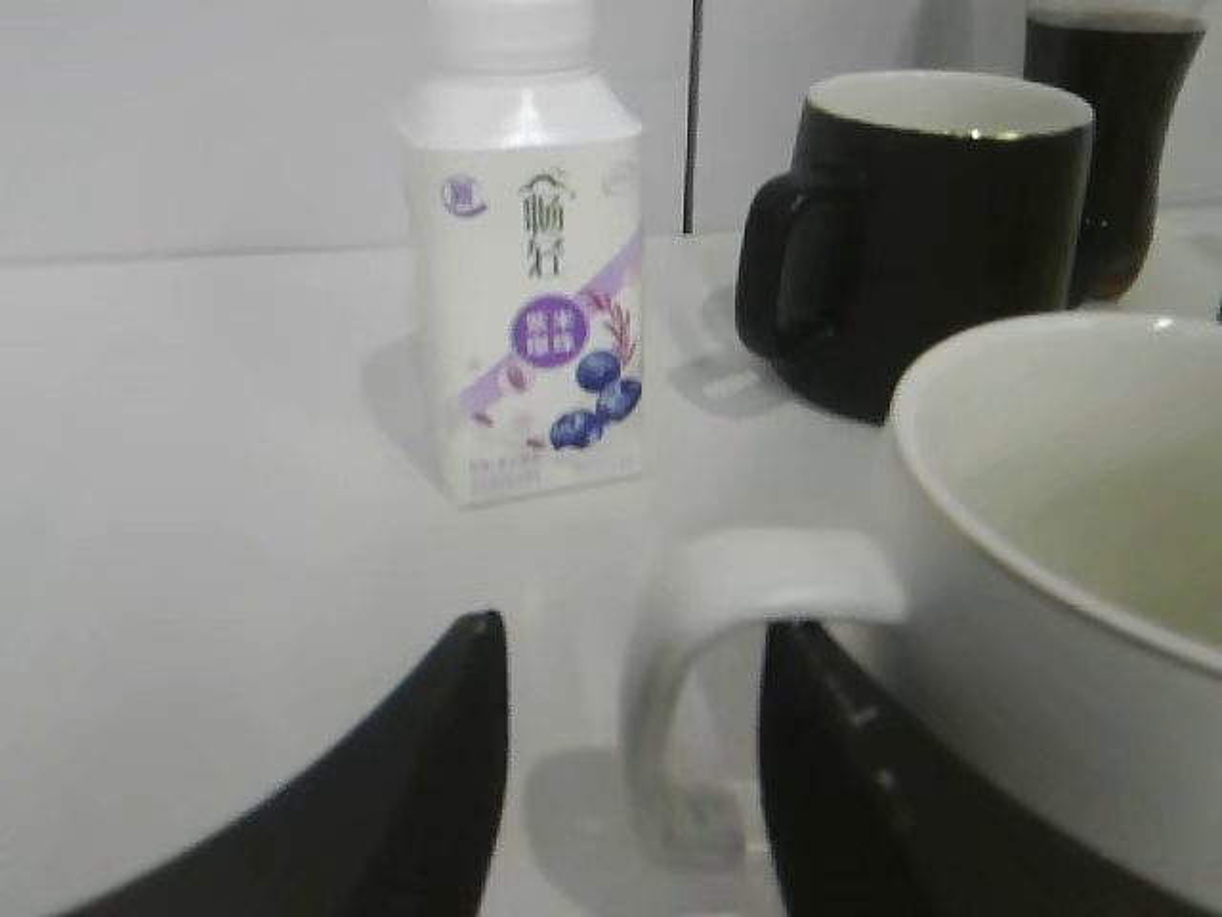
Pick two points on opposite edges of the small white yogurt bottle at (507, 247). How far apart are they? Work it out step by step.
Physical span ≈ 5.4 cm
Edge pixels: (414, 257), (642, 234)
Apparent span = √((642 - 414)² + (257 - 234)²) = 229 px
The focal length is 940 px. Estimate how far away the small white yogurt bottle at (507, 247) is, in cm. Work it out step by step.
Depth = focal length × physical span / apparent span = 940 × 5.4 / 229 = 22.2 cm
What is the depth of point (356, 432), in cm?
27.4
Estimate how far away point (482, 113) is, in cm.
20.3
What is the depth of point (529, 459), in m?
0.238
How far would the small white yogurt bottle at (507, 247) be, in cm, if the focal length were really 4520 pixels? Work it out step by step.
Depth = focal length × physical span / apparent span = 4520 × 5.4 / 229 = 106.6 cm
